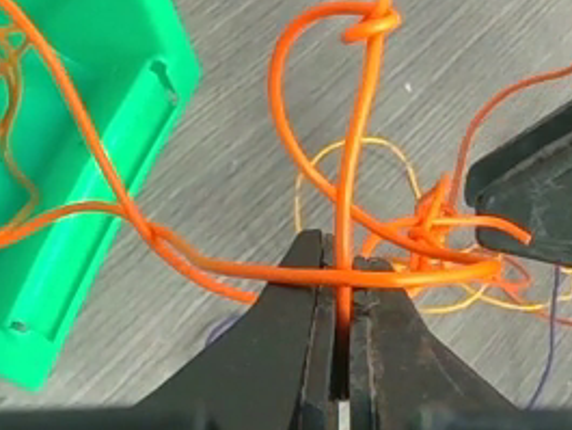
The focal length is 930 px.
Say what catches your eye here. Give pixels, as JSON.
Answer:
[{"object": "thin orange cable", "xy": [357, 124]}]

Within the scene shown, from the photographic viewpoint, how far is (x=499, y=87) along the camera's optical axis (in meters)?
0.434

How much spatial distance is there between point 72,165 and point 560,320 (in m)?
0.244

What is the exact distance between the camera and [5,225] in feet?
0.951

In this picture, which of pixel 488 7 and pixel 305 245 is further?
pixel 488 7

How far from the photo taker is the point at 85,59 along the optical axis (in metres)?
0.325

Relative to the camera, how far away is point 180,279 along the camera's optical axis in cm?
34.9

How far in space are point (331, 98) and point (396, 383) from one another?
1.014ft

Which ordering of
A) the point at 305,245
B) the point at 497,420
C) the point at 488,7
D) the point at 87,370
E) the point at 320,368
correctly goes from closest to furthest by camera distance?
the point at 497,420 < the point at 320,368 < the point at 305,245 < the point at 87,370 < the point at 488,7

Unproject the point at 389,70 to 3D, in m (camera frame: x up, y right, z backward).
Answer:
(0.064, 0.046, -0.406)

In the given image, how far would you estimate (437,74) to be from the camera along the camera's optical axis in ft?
1.370

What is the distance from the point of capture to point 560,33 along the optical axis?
457mm

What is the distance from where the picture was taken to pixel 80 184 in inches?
11.39

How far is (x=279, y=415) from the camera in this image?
0.267 feet

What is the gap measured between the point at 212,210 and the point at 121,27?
88 mm

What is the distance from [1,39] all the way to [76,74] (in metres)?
0.027

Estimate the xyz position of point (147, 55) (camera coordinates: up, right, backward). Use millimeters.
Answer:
(52, -44, -306)

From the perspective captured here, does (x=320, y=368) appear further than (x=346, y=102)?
No
